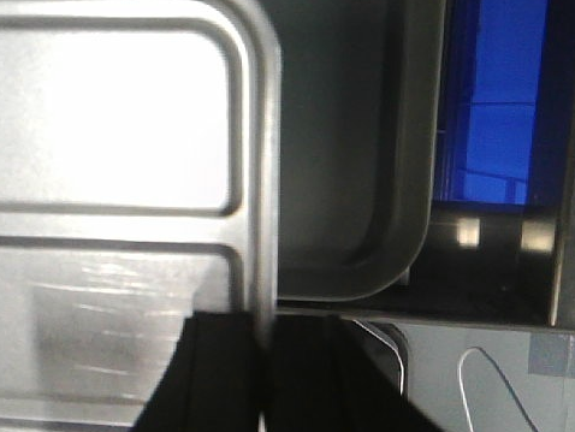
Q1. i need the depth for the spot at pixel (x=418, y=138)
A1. It's roughly 23 cm from the lens.

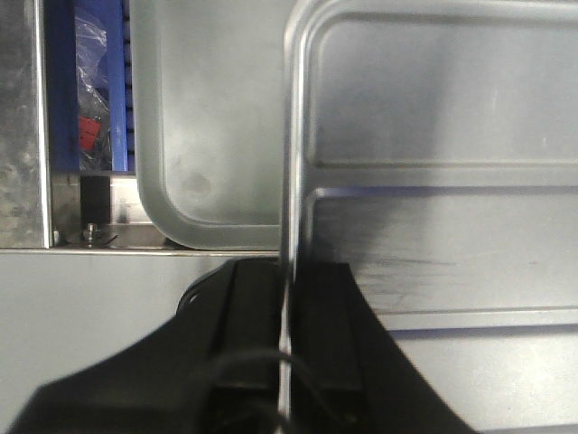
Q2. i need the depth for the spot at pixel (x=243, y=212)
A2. It's roughly 26 cm from the lens.

